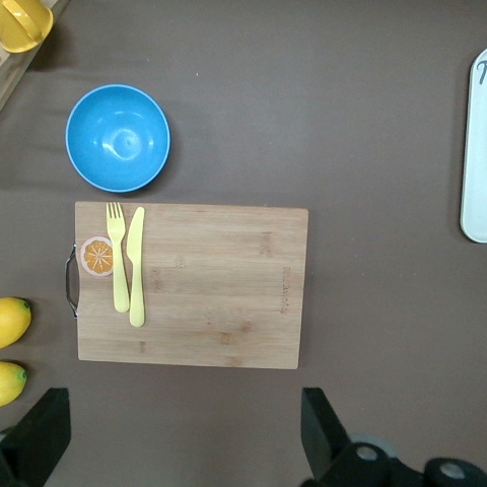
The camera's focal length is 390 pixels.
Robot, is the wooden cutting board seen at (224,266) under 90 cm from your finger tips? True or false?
True.
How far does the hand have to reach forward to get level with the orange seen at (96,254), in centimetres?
Something like 39.8 cm.
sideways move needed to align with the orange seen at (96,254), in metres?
I'd say 0.153 m to the left.
